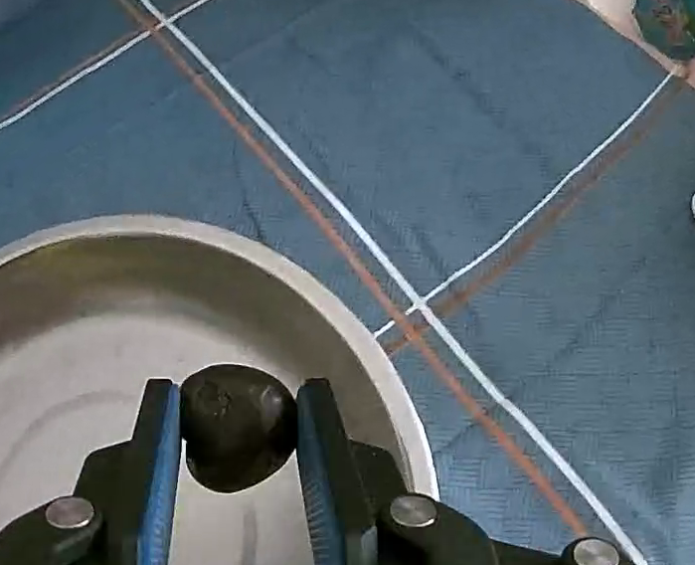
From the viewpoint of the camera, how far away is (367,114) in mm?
268

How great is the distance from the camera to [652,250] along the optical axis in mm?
230

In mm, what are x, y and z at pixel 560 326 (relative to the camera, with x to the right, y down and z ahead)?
(81, 17, 220)

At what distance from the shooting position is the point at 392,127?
0.869 ft

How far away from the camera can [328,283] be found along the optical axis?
9.23 inches

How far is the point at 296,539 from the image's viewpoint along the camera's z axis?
194mm

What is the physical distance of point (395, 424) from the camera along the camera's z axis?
0.178 metres

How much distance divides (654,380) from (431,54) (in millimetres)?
181

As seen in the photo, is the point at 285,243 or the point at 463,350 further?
the point at 285,243

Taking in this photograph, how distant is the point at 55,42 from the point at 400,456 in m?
0.305

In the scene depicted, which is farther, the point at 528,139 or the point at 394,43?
the point at 394,43

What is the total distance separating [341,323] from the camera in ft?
0.632

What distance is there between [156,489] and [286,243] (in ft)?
0.548

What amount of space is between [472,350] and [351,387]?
51mm

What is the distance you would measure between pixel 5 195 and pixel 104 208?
6.1 cm

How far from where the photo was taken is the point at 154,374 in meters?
0.223

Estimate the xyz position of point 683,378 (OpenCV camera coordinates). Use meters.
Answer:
(0.130, 0.038, 0.206)

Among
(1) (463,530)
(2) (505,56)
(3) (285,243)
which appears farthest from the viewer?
(2) (505,56)

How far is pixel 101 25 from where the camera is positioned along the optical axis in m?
0.317

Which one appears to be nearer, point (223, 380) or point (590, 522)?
point (223, 380)

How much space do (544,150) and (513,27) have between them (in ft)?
0.262

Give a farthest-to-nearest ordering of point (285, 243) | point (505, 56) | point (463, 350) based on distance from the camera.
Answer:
point (505, 56), point (285, 243), point (463, 350)

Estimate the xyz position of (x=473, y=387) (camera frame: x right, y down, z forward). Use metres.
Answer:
(0.046, 0.037, 0.214)
